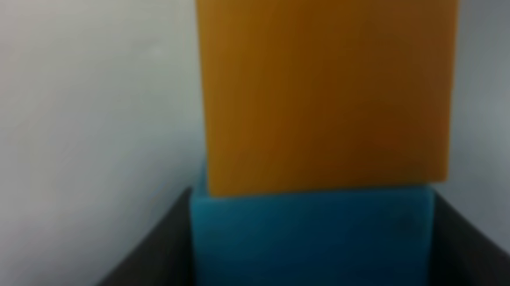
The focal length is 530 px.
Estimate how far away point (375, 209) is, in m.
0.090
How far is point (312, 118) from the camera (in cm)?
8.2
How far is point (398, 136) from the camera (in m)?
0.085
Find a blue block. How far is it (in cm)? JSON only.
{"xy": [312, 232], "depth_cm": 9.2}
